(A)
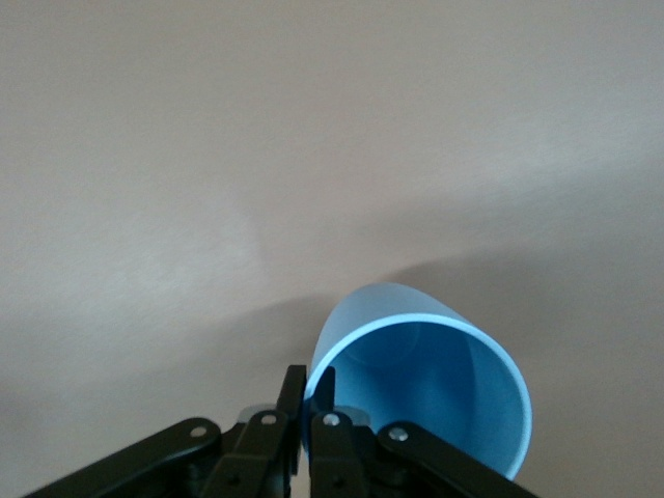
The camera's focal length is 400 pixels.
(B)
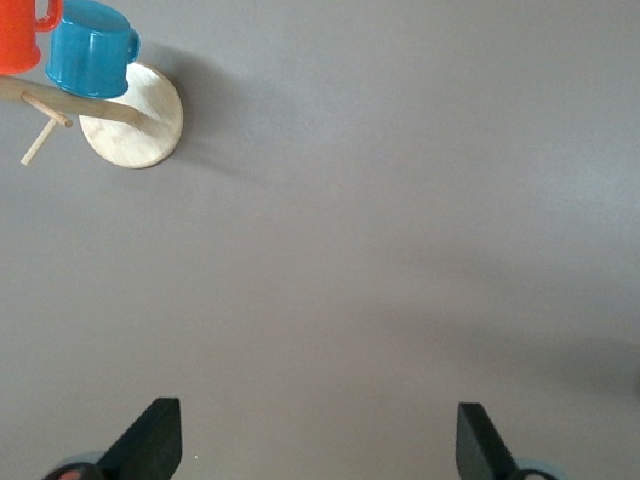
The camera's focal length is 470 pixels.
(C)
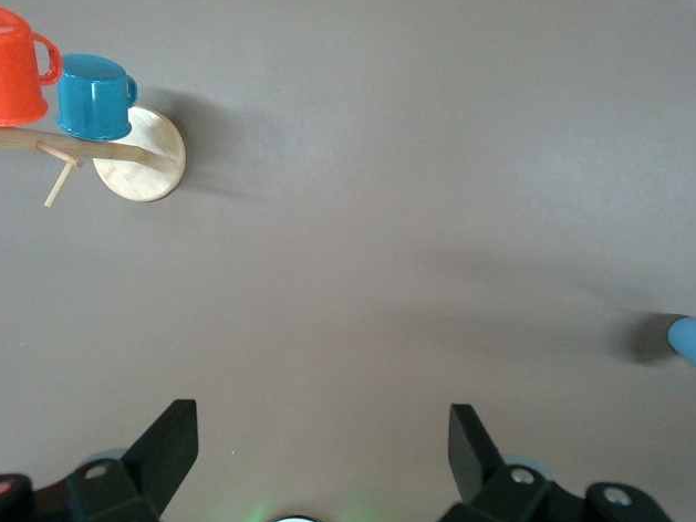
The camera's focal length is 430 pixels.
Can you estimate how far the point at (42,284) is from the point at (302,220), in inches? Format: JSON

{"result_in": 16.4}

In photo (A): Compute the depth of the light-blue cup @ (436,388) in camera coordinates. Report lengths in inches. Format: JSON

{"result_in": 7.8}

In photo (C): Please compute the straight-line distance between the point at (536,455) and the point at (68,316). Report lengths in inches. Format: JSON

{"result_in": 30.3}

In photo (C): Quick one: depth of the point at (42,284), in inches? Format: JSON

{"result_in": 25.8}

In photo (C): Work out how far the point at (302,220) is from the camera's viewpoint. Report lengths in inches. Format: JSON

{"result_in": 24.5}

